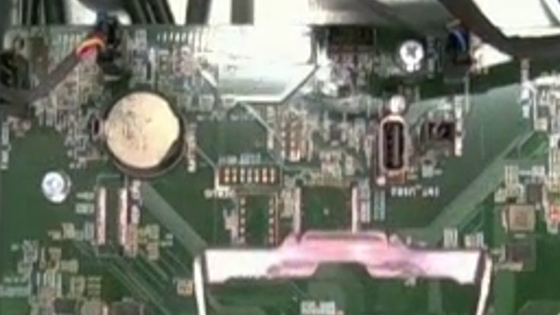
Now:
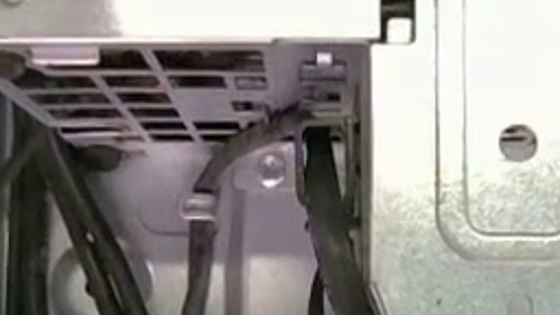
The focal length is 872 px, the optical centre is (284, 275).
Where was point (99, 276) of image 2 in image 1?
out of view
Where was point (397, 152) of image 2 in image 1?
out of view
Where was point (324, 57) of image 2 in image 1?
out of view
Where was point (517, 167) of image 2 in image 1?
out of view
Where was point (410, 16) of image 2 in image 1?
out of view
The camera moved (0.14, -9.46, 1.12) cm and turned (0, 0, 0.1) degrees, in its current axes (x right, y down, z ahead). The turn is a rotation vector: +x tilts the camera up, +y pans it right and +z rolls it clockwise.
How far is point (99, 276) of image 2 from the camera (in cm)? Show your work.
In image 1: out of view, so can't triangulate
Depth ≈ 23.2 cm
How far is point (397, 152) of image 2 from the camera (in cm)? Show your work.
In image 1: out of view, so can't triangulate
Depth ≈ 14.3 cm
